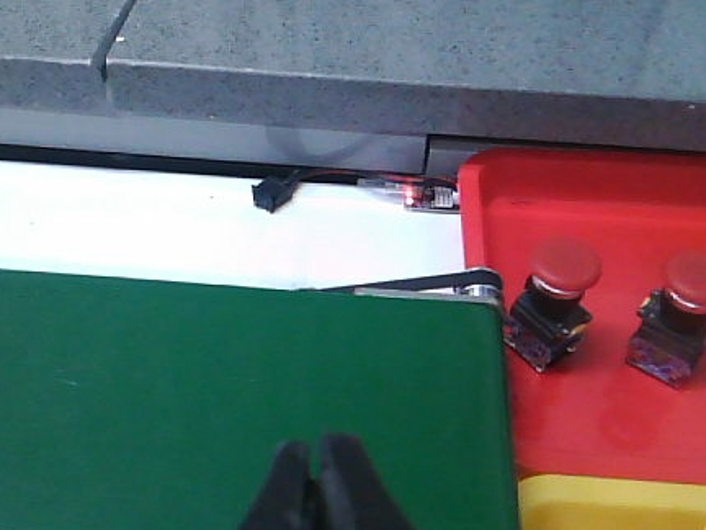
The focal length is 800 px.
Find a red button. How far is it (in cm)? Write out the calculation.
Pixel: (564, 264)
Endpoints: (531, 265), (600, 265)
Size in pixels = 600 - 531 = 69 px
True size ≈ 3.5 cm
Depth = focal length · true size / size in pixels = 800 · 3.5 / 69 = 40.6 cm
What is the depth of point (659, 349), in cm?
45.5
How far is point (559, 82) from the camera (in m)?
0.52
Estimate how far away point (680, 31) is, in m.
0.56
